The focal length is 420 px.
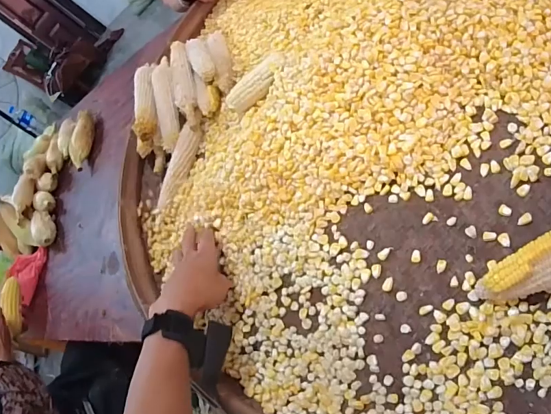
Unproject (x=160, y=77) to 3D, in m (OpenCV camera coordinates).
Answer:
(-0.229, -0.242, 0.768)

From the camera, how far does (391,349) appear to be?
399mm

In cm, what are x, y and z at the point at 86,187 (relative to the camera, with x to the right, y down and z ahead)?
(-52.6, -4.3, 108.2)

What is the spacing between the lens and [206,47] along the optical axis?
2.557 feet

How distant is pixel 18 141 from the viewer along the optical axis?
2.891m

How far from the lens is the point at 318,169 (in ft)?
1.677

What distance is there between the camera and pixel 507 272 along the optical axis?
0.308 metres

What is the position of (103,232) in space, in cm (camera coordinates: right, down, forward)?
(-39.5, 6.4, 90.7)

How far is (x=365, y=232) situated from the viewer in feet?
1.521

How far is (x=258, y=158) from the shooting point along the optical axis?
22.80 inches

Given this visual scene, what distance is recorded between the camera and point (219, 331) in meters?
0.461

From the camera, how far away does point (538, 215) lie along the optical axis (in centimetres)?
34.2
